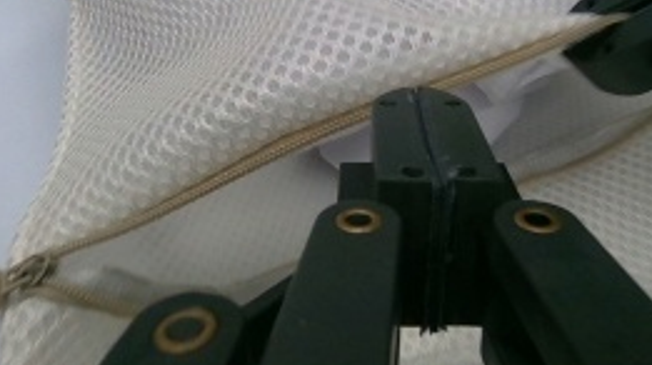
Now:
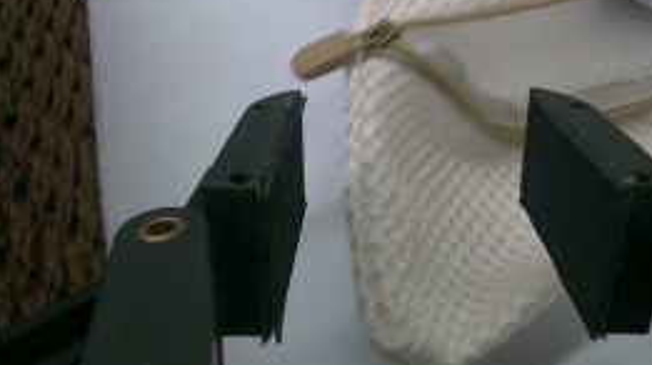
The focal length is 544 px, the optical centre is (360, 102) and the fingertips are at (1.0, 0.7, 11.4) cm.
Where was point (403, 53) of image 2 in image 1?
[59, 291]
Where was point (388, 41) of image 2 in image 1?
[42, 278]
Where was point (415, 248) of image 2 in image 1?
out of view
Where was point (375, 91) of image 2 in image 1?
[26, 344]
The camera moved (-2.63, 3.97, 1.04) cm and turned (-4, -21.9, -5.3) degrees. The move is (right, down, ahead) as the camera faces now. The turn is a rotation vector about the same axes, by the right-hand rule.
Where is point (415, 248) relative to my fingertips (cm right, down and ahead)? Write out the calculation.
Match in image 1: out of view, so can't triangulate
Depth by eye: about 10.3 cm
Right of the camera = (x - centre x) * depth / focal length = (415 - 360) * 10.3 / 544 = 1.0 cm
Down from the camera = (y - centre y) * depth / focal length = (248 - 102) * 10.3 / 544 = 2.8 cm
Offset = (right, down, depth) - fingertips = (1.0, 2.8, 10.3) - (1.0, 0.7, 11.4) = (0.0, 2.1, -1.1) cm
Between the fingers? maybe
